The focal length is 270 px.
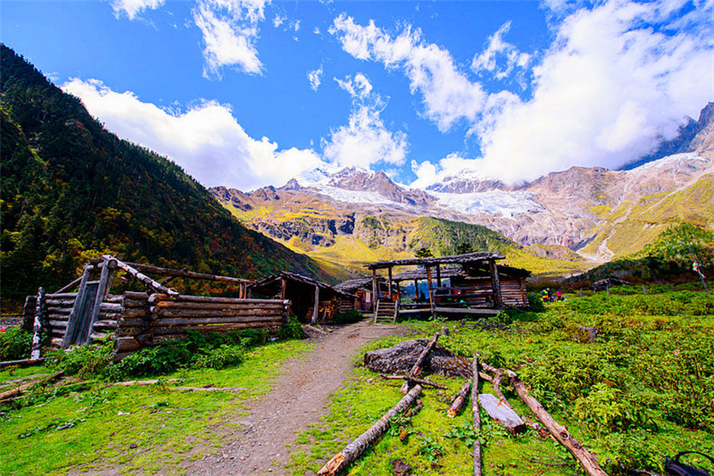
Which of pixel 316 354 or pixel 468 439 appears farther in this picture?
pixel 316 354

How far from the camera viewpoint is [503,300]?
29750mm

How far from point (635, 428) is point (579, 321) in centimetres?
1268

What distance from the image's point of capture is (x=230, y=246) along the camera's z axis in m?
66.5

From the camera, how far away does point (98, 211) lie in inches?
1682

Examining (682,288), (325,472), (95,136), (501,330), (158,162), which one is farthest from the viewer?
(158,162)

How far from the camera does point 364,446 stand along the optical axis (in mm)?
4309

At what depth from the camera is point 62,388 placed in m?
6.99

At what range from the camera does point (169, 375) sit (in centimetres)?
859

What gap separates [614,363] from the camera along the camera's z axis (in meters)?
7.98

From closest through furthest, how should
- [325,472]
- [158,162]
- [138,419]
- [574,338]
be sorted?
[325,472]
[138,419]
[574,338]
[158,162]

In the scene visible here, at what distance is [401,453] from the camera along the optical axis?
4332mm

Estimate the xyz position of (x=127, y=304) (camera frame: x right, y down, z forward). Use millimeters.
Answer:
(-7835, 2252, 9148)

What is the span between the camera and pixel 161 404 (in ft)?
20.7

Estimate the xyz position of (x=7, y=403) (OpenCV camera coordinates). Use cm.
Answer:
(-788, 373, 605)

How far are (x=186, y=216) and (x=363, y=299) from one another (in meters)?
48.4

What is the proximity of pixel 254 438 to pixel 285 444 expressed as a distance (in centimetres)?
67

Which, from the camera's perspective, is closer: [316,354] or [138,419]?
[138,419]

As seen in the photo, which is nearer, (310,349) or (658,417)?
(658,417)

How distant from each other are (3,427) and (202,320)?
685 cm

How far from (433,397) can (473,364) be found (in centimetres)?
237

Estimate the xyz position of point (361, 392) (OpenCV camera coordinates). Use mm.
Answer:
(132, 4147, 7207)

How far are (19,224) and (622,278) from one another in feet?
282
